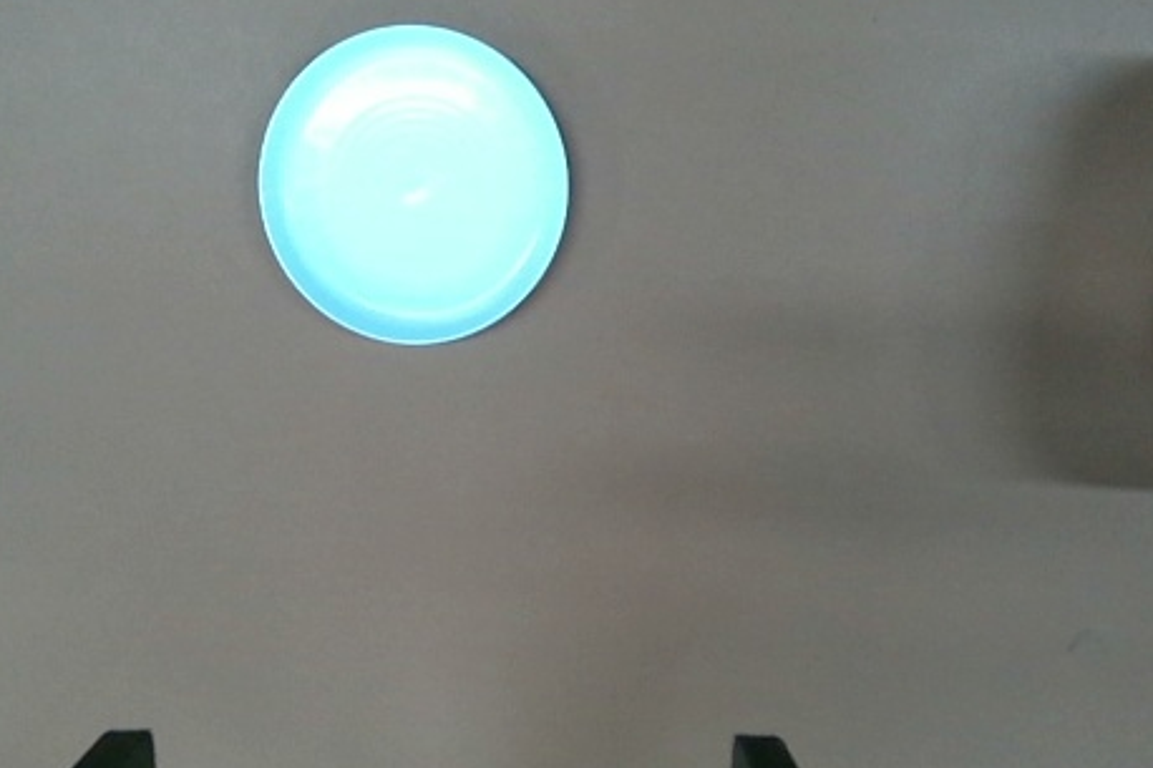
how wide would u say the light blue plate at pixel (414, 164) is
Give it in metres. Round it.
0.18

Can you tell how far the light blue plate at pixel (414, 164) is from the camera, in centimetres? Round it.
59

